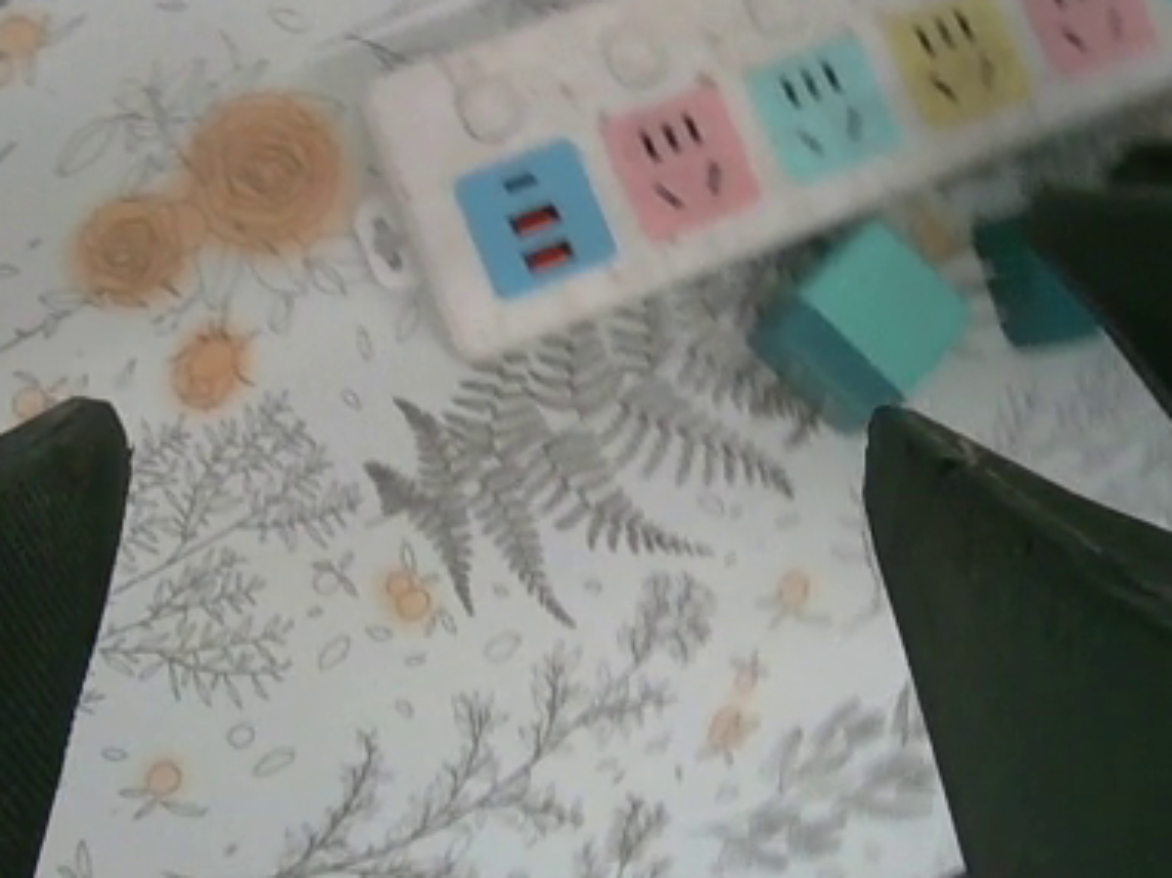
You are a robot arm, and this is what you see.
With the white power strip at pixel (679, 127) in the right hand and the teal plug at pixel (869, 320) in the left, each pinched across its width, which hand has the larger gap between its fingers, left arm or right arm?
right arm
If the white power strip at pixel (679, 127) drifted to the left in the image and the teal plug at pixel (869, 320) didn't move, would the two get closer horizontally?
no
Scanned at equal distance, which of the teal plug at pixel (869, 320) or the white power strip at pixel (679, 127) would fill fewer pixels of a time-of-flight sensor's image?
the teal plug
From the camera's view, which side of the white power strip at pixel (679, 127) faces away from the teal plug at pixel (869, 320), left or right, so a sideways reach there won't hit the teal plug at pixel (869, 320)?
left
Reading the image line by line, starting at the top like a page of text, which of the white power strip at pixel (679, 127) or the teal plug at pixel (869, 320) comes earlier?
the white power strip
